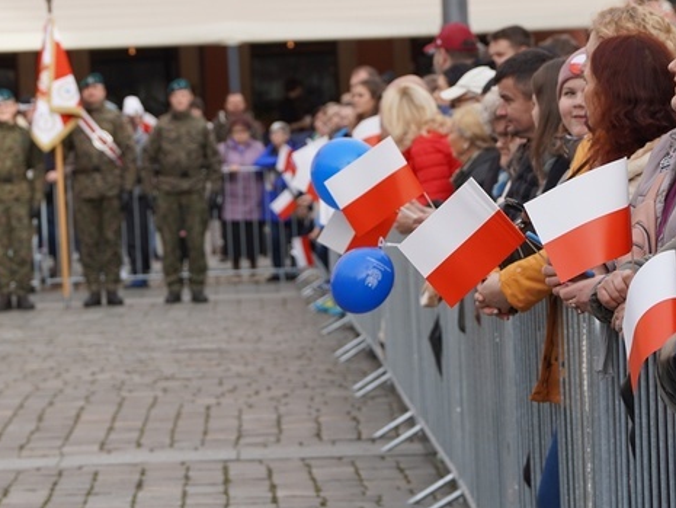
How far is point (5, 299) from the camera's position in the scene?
1744cm

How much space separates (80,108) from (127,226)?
6.31 ft

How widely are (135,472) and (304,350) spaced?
186 inches

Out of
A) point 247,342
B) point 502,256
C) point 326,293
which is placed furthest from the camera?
point 326,293

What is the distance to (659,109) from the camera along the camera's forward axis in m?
5.23

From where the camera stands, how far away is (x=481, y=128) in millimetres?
8338

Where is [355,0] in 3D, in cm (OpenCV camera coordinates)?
(26, -379, 2812)

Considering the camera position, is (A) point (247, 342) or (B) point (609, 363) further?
(A) point (247, 342)

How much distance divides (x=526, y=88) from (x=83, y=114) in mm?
11257

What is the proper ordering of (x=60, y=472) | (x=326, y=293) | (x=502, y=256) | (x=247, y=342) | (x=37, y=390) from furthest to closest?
1. (x=326, y=293)
2. (x=247, y=342)
3. (x=37, y=390)
4. (x=60, y=472)
5. (x=502, y=256)

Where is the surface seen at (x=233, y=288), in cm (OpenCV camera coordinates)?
(-105, 35, 1886)

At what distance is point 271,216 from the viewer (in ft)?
64.3

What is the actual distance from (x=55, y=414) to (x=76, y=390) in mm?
962

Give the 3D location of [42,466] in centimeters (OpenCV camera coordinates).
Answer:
(-142, 102, 902)

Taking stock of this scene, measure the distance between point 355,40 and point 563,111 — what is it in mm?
24749

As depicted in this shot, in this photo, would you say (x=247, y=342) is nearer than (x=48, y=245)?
Yes

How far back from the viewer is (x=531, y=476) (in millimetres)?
5671

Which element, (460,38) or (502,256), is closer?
(502,256)

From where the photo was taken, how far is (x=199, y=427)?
10.1m

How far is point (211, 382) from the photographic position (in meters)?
11.9

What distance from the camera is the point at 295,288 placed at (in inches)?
728

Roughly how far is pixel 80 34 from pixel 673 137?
22741 millimetres

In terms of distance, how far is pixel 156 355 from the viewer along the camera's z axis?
44.0ft
